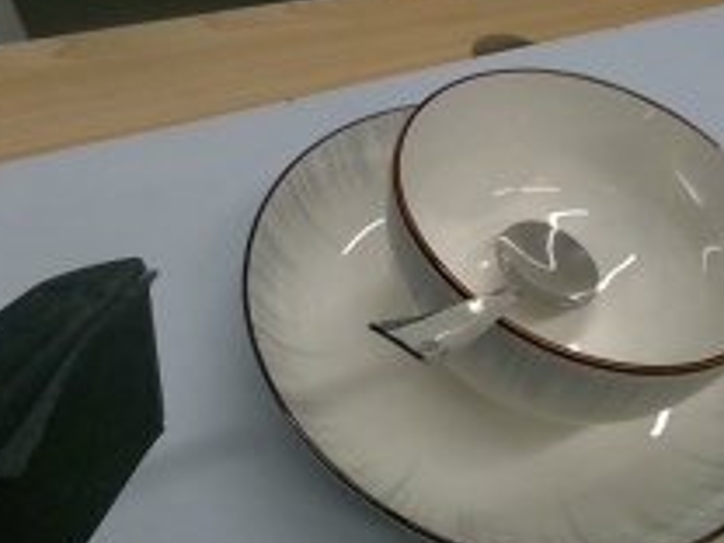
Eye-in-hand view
From the lens, the bowl located at column 589, row 241 is about 25.4 centimetres away.
The estimated depth of the surface at column 189, row 426 from the camera is 22.8 centimetres.
In the real scene, the bowl located at column 589, row 241 and the surface at column 276, row 280 are separated by 10.6 centimetres, point to point.
Between the surface at column 123, row 287 and the surface at column 227, row 140, the one lying at greater depth is the surface at column 227, row 140.
The image puts the surface at column 276, row 280 at a depth of 23.9 centimetres.
The surface at column 415, row 238 lies at roughly 18.6 centimetres from the camera.
In this image, the depth of the surface at column 589, row 227 is roughly 25.4 centimetres.
The distance from the surface at column 607, row 113 to the surface at column 589, row 227 is 3.9 centimetres.
